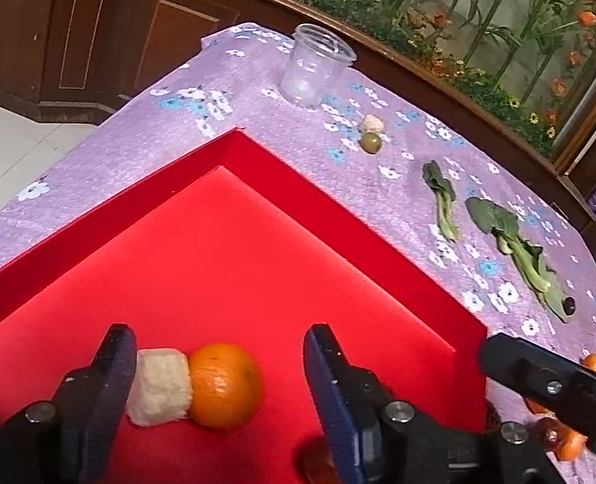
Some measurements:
For this image, determine the depth of the shallow red cardboard tray at (360, 226). I need it in inches. Round it.
About 11 in
Out of the spot at pixel (200, 440) and the spot at pixel (349, 354), which one is the farther away?
The spot at pixel (349, 354)
What is the Euclidean distance between the pale cut fruit chunk at (159, 387) and the shallow red cardboard tray at (360, 226) in inches? Round it.
About 7 in
the camera and the pale cut fruit chunk at (159, 387) more than 2.3 in apart? Return a boolean.
True
Does the spot at pixel (72, 170) or the spot at pixel (112, 309) sit farther from the camera?
The spot at pixel (72, 170)
How far off is the spot at pixel (244, 483) from whoever took this picture in inches? Round it.
About 6 in
Check whether the distance from the camera to the spot at pixel (488, 468) is below 5 in. Return a boolean.
True
Need depth of the spot at pixel (555, 321) from the camera. I need it in inches. Round it.
About 17 in
